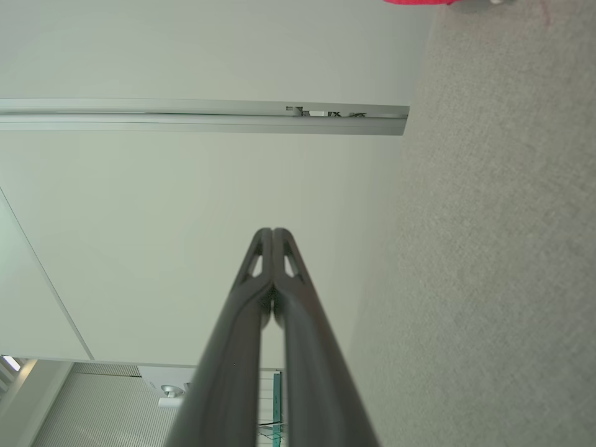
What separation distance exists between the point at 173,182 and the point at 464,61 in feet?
2.21

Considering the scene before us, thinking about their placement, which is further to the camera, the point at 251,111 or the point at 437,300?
the point at 251,111

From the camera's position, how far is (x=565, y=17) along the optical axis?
0.511 ft

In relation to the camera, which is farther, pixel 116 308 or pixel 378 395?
pixel 116 308

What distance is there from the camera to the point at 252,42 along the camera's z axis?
1.896 feet

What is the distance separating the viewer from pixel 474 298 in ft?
0.74

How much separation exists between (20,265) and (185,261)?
0.53 m

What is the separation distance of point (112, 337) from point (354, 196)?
103.5 cm

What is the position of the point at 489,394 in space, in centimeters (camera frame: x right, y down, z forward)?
(12.6, 11.3, 20.7)

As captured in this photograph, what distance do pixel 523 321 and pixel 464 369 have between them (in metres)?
0.07

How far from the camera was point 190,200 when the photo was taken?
77.8 centimetres

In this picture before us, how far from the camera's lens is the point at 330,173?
742mm

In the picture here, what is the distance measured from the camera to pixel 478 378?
0.713 ft

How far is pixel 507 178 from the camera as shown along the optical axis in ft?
0.65

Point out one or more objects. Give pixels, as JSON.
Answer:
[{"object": "garment", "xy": [417, 1]}]

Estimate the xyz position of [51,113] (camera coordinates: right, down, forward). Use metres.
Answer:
(-0.556, -0.248, 0.636)

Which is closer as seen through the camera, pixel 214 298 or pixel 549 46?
pixel 549 46

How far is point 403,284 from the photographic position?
0.35 meters
